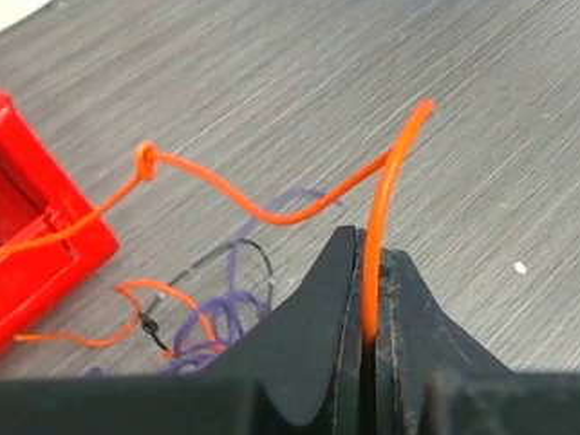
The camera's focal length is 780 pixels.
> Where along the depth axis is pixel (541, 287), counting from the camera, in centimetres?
approx. 32.0 centimeters
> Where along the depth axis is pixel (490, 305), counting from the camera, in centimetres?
approx. 31.8 centimeters
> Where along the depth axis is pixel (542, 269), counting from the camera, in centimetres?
approx. 32.4 centimeters
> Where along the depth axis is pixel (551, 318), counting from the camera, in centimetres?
approx. 31.4 centimeters
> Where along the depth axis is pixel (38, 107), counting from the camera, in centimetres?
approx. 36.6 centimeters
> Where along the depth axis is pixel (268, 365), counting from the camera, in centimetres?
approx. 8.7 centimeters
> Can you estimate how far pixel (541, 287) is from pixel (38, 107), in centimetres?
approx. 23.6 centimeters
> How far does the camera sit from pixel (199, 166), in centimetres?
approx. 34.6 centimeters
